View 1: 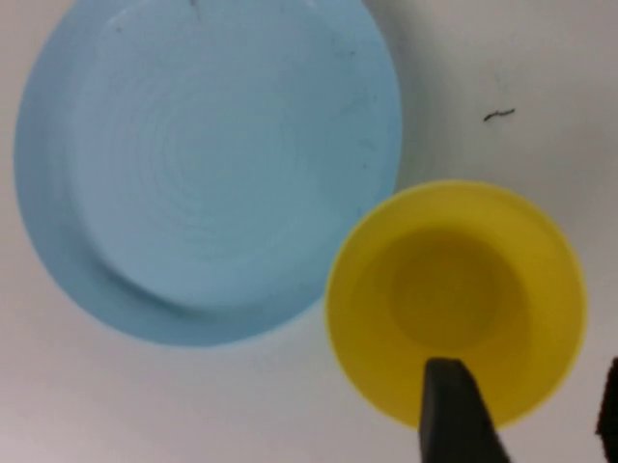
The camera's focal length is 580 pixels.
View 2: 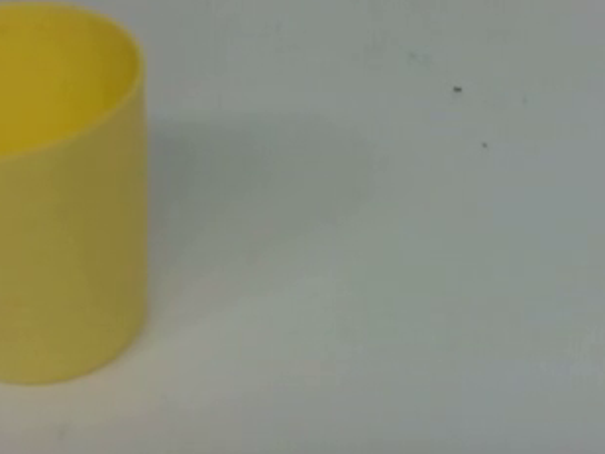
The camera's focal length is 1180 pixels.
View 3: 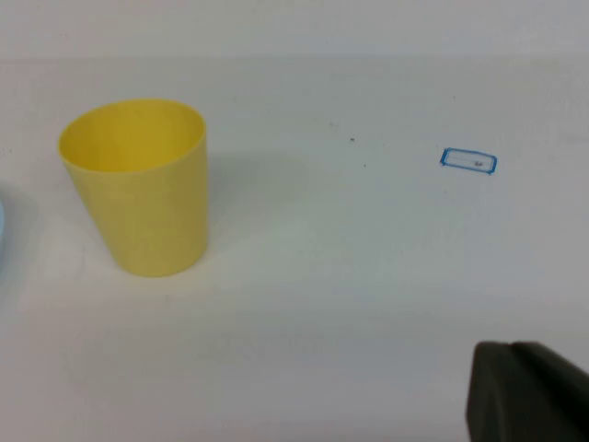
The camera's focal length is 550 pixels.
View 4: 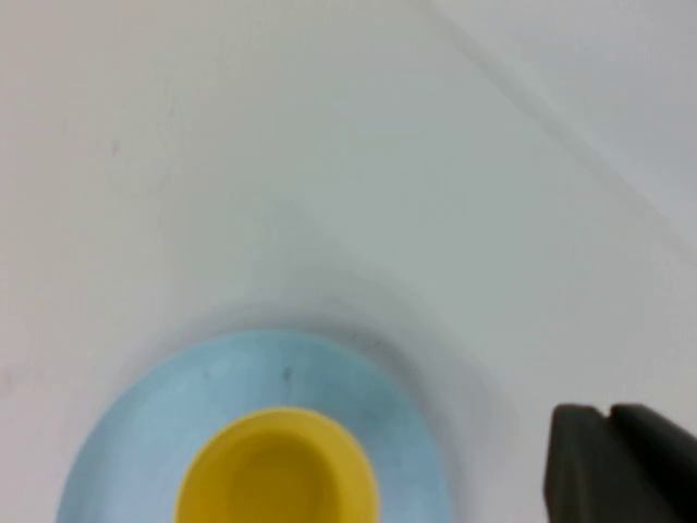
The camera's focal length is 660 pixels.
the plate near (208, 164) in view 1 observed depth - 29.3 cm
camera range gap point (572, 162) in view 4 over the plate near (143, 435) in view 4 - 6.3 cm
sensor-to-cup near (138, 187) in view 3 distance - 27.0 cm
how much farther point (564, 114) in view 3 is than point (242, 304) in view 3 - 12.6 cm
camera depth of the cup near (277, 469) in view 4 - 32.5 cm
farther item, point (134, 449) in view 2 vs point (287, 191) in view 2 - point (287, 191) in view 2
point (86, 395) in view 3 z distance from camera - 26.2 cm
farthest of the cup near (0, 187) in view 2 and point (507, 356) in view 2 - point (507, 356) in view 2
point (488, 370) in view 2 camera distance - 30.9 cm
